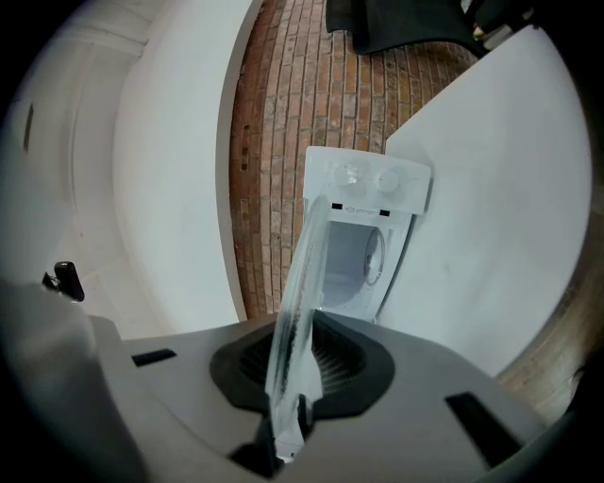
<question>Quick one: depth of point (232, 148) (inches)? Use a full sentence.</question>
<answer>The photo places point (232, 148) at a depth of 23.1 inches.</answer>
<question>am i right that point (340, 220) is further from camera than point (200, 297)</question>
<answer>no</answer>
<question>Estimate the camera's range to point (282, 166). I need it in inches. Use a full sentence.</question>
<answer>From where the picture was taken, point (282, 166) is about 23.0 inches away.</answer>
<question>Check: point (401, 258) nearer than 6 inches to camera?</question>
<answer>no</answer>
